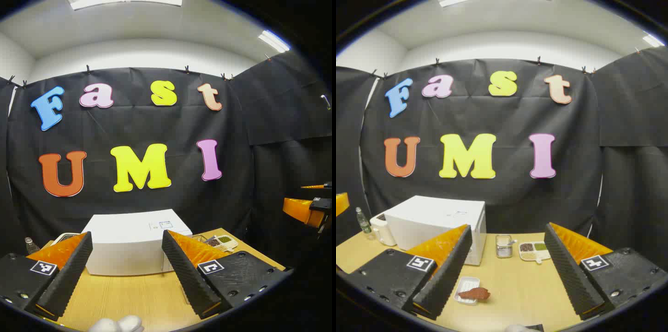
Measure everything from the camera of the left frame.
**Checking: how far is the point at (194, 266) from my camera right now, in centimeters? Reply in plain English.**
The distance from the camera to the point at (194, 266) is 7.6 cm.

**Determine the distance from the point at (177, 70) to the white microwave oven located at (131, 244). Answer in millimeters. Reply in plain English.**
Measured point to point, the point at (177, 70) and the white microwave oven located at (131, 244) are 1262 mm apart.

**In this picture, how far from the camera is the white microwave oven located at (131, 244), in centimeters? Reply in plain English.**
The distance between the lens and the white microwave oven located at (131, 244) is 38.9 cm.

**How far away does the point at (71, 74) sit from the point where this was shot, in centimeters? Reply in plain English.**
From the viewpoint of this photo, the point at (71, 74) is 68.5 cm away.

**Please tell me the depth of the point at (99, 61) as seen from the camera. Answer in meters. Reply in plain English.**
The point at (99, 61) is at a depth of 0.753 m.

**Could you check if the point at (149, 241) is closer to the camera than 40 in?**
yes

